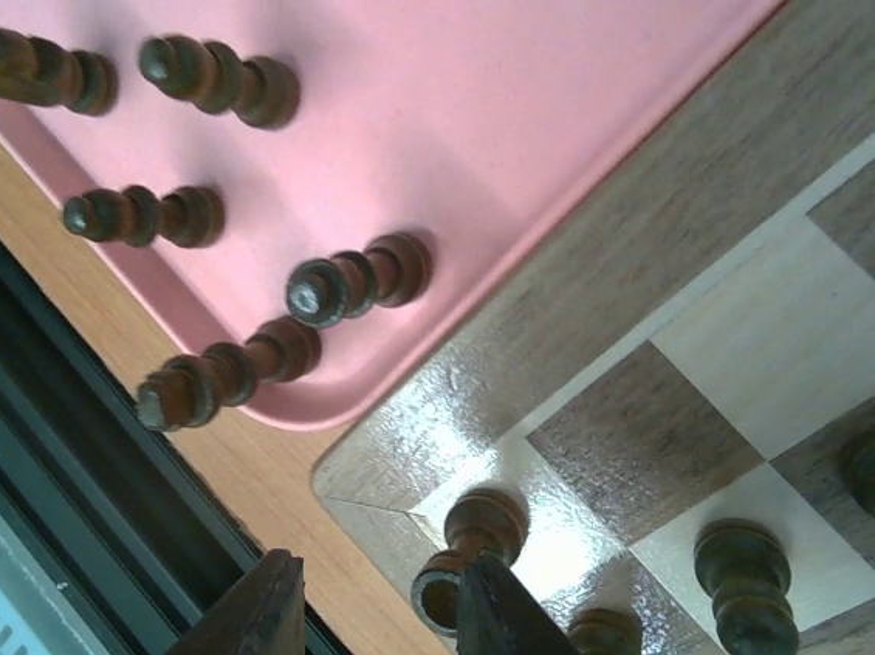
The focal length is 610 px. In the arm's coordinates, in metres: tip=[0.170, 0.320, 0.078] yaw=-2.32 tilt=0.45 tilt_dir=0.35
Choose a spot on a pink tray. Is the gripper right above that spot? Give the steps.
Pink tray: pixel (457, 123)
Where the gripper would land: (462, 484)
Offset right in the picture ≈ -0.011 m
Offset up in the picture ≈ 0.078 m
Picture right, in the arm's axes = (cos(yaw), sin(yaw)) = (cos(-2.32), sin(-2.32)) = (-0.681, -0.732)
Picture up, in the arm's axes = (-sin(yaw), cos(yaw)) = (0.732, -0.681)
Move = offset right * picture right + offset up * picture up = -0.011 * (-0.681, -0.732) + 0.078 * (0.732, -0.681) = (0.065, -0.045) m
Goal = tip + move = (0.170, 0.320) + (0.065, -0.045) = (0.235, 0.275) m
Length of the move = sqrt(0.065^2 + (-0.045)^2) = 0.079 m
Lined up (within 0.02 m)? 0.079 >= 0.02, so no
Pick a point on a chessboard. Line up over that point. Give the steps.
Chessboard: pixel (666, 378)
Where the gripper would land: (462, 484)
Offset right in the picture ≈ 0.038 m
Offset up in the picture ≈ 0.028 m
Picture right, in the arm's axes = (cos(yaw), sin(yaw)) = (cos(-2.32), sin(-2.32)) = (-0.681, -0.732)
Picture up, in the arm's axes = (-sin(yaw), cos(yaw)) = (0.732, -0.681)
Move = offset right * picture right + offset up * picture up = 0.038 * (-0.681, -0.732) + 0.028 * (0.732, -0.681) = (-0.005, -0.047) m
Goal = tip + move = (0.170, 0.320) + (-0.005, -0.047) = (0.165, 0.273) m
Length of the move = sqrt((-0.005)^2 + (-0.047)^2) = 0.047 m
Lined up to begin with (within 0.02 m)? 0.047 >= 0.02, so no
